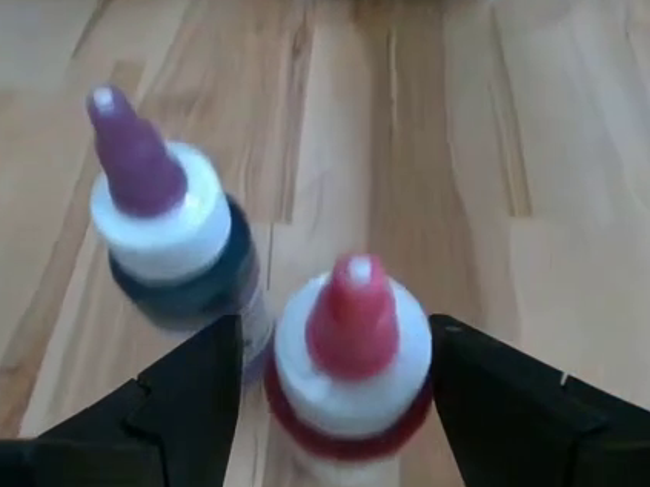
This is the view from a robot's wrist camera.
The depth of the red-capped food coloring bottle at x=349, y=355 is 3.3 inches.
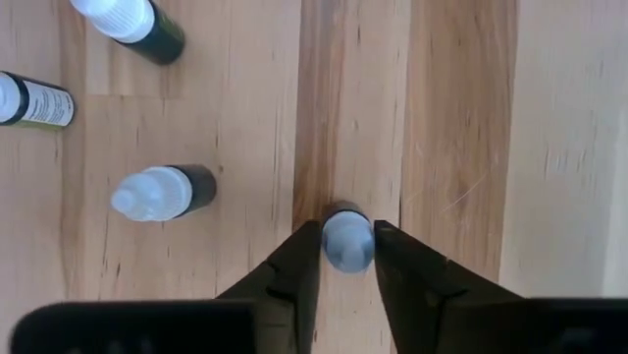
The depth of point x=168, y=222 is 5.2 inches.
